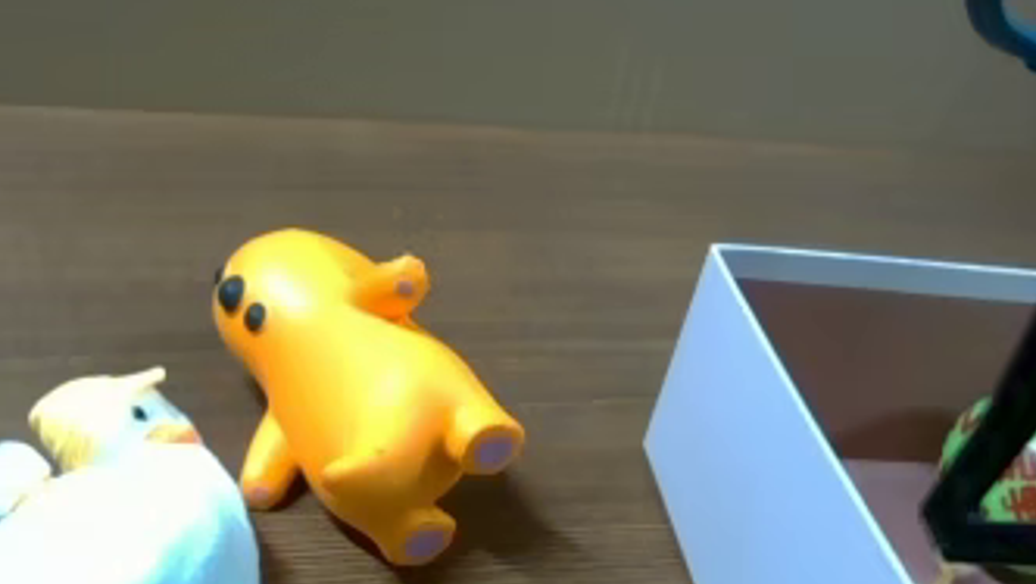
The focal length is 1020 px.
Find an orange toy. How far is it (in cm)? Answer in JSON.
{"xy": [382, 423], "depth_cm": 30.6}
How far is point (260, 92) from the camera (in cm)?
60.4
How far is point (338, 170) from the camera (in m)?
0.564
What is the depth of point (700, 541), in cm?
33.2
